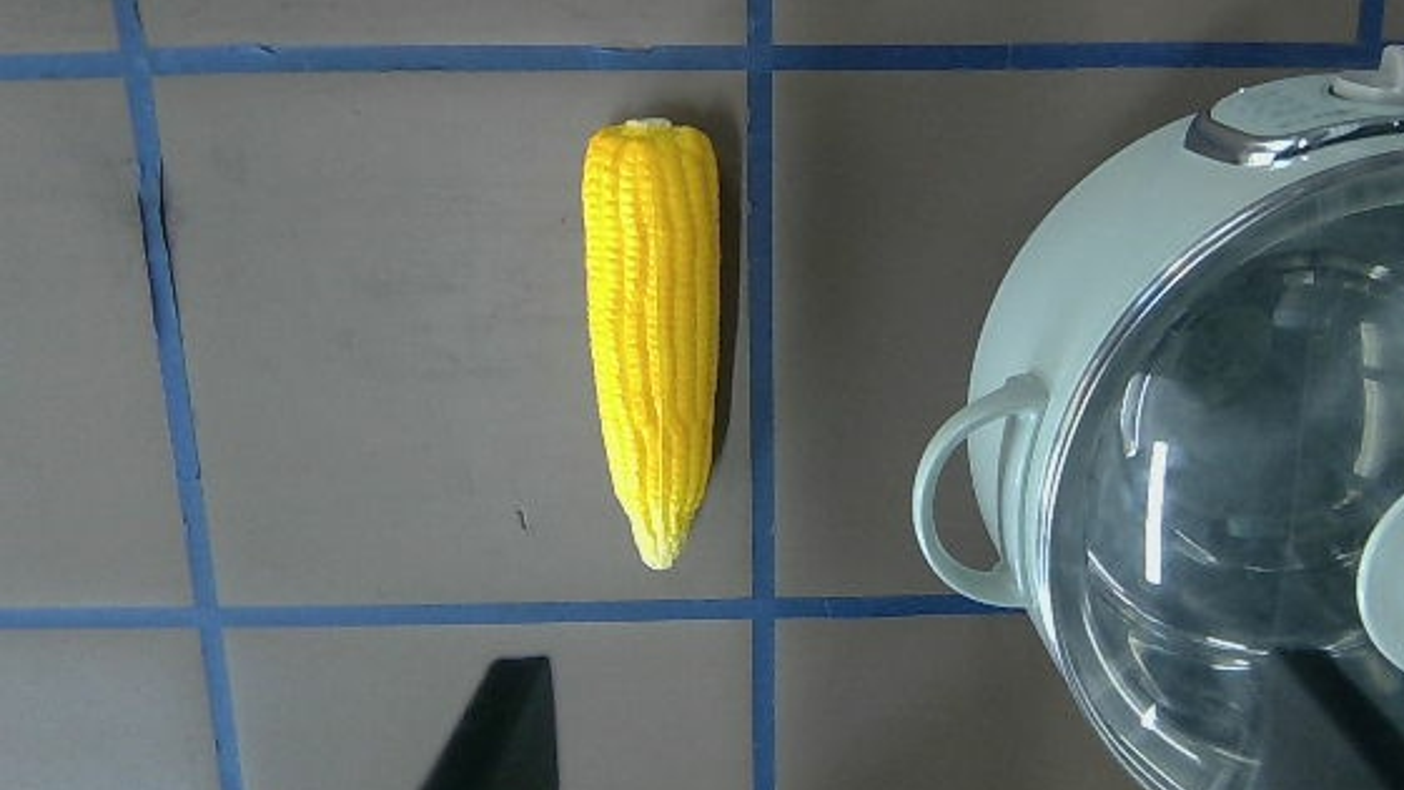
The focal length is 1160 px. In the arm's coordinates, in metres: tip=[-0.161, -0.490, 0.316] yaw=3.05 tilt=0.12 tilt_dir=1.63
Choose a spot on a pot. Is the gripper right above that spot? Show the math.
Pot: pixel (1284, 407)
Spot straight below the gripper: (825, 230)
Offset right in the image ≈ 0.168 m
Offset up in the image ≈ -0.058 m
Image right, in the arm's axes = (cos(yaw), sin(yaw)) = (cos(3.05), sin(3.05)) = (-0.996, 0.091)
Image up, in the arm's axes = (-sin(yaw), cos(yaw)) = (-0.091, -0.996)
Move = offset right × image right + offset up × image up = 0.168 × (-0.996, 0.091) + (-0.058) × (-0.091, -0.996) = (-0.162, 0.073) m
New position = tip + move = (-0.161, -0.490) + (-0.162, 0.073) = (-0.323, -0.417) m
Length of the move = √((-0.162)² + 0.073²) = 0.178 m
Lined up (within 0.02 m)? 0.178 ≥ 0.02, so no
